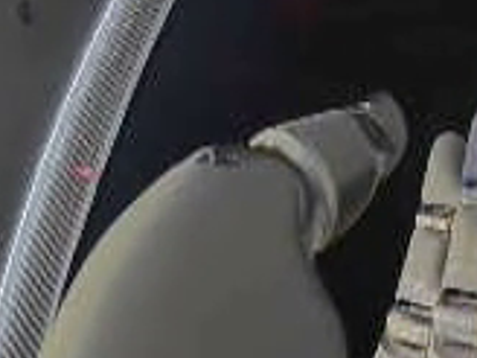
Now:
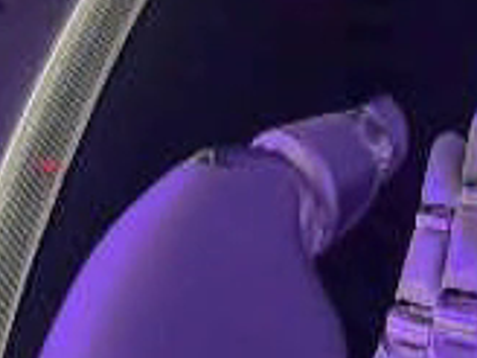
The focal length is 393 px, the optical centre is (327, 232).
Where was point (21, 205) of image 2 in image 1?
[57, 212]
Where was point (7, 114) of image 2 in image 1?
[39, 124]
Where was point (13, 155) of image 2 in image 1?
[46, 164]
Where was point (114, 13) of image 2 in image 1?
[142, 17]
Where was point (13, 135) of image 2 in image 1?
[45, 144]
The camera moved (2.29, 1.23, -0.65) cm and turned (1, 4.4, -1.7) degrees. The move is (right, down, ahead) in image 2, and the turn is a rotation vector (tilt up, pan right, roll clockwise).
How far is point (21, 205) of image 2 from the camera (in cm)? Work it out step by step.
Match in image 1: (57, 212)
Lens distortion: too large to triangulate
Estimated depth: about 107.8 cm
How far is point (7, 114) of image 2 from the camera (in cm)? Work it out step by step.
Match in image 1: (39, 124)
Lens distortion: too large to triangulate
Estimated depth: about 108.7 cm
